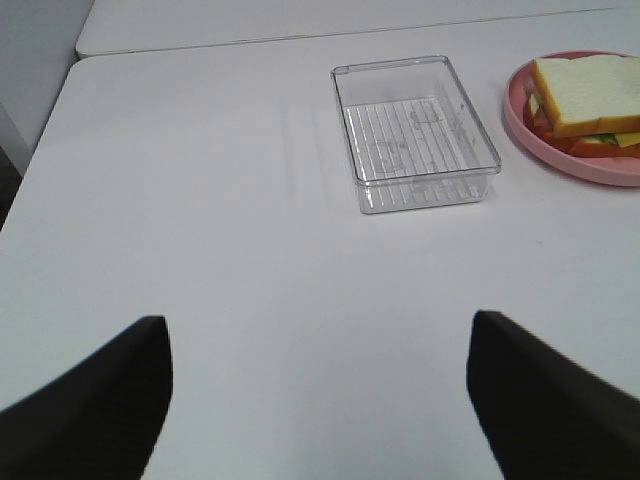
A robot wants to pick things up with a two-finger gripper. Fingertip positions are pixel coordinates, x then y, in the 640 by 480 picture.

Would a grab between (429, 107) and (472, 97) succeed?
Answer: Yes

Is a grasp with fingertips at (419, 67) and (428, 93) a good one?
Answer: Yes

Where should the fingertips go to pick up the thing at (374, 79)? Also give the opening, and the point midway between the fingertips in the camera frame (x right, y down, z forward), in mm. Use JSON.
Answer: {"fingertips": [[432, 116], [491, 130]], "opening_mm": 62, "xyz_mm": [152, -101, 526]}

